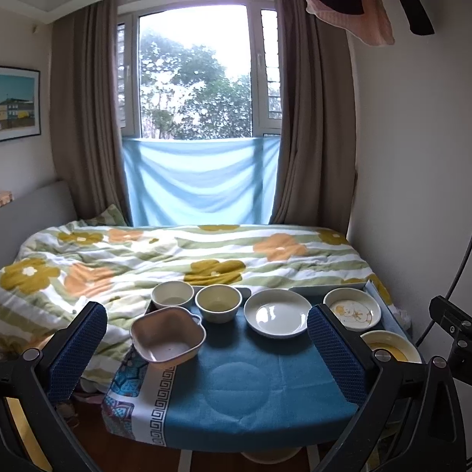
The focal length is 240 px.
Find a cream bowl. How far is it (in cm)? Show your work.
Position in the image: (218, 302)
Opposite edges: (195, 304), (240, 304)
Size in pixels = 240 - 195 = 45 px
Actual size ≈ 11.3 cm
Distance from the camera = focal length · actual size / size in pixels = 240 · 11.3 / 45 = 60.3 cm
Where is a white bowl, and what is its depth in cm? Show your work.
Position in the image: (172, 295)
Opposite edges: (150, 295), (194, 294)
Size in pixels = √((194 - 150)² + (295 - 294)²) = 44 px
Actual size ≈ 11.7 cm
Distance from the camera = focal length · actual size / size in pixels = 240 · 11.7 / 44 = 63.8 cm
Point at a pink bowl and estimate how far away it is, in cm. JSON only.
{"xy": [168, 340], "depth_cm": 51.8}
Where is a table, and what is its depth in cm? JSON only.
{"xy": [247, 402], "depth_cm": 36.0}
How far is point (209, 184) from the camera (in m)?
1.72
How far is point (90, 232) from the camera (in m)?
1.42
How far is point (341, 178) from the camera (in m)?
1.38
